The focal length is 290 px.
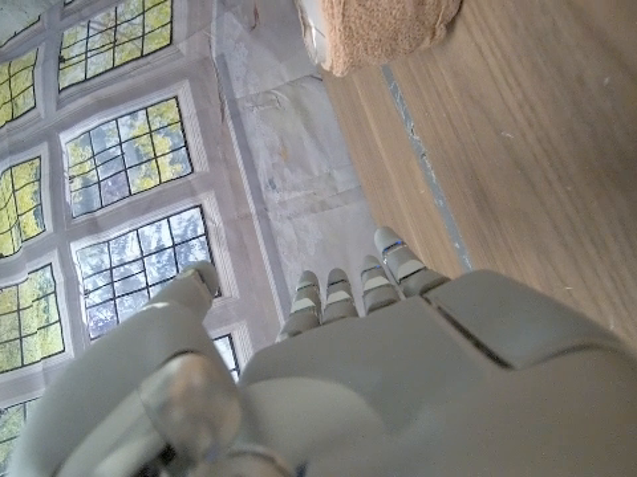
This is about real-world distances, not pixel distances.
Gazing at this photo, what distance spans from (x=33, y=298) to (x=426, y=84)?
77.1 cm

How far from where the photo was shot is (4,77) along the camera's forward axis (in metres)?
0.66

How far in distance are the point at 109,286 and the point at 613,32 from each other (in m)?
0.67

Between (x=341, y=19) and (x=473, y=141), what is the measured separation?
11.1 centimetres

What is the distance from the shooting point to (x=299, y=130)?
1.893ft

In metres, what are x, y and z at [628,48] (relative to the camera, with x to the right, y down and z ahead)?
(0.104, -0.059, 0.113)

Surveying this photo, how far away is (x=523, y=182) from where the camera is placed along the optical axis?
17.7 cm

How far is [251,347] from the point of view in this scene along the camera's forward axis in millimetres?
498

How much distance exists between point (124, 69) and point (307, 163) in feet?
1.50

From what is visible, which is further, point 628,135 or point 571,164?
point 571,164

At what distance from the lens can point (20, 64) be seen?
25.96 inches

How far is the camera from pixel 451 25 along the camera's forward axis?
192 mm

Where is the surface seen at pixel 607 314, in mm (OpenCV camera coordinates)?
(135, 33, 153)

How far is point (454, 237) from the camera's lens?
272 mm

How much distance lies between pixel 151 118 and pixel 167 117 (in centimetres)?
3.5

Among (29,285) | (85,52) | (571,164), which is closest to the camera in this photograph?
(571,164)

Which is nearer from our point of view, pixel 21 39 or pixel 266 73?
pixel 266 73

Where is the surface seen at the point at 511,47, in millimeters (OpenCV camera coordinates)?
(93, -86, 156)

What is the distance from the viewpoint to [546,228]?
172mm

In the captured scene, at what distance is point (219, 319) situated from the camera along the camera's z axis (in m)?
0.51

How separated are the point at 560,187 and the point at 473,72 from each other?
8.0cm

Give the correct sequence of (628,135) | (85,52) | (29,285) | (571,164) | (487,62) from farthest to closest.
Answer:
(85,52) → (29,285) → (487,62) → (571,164) → (628,135)

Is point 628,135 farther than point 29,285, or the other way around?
point 29,285
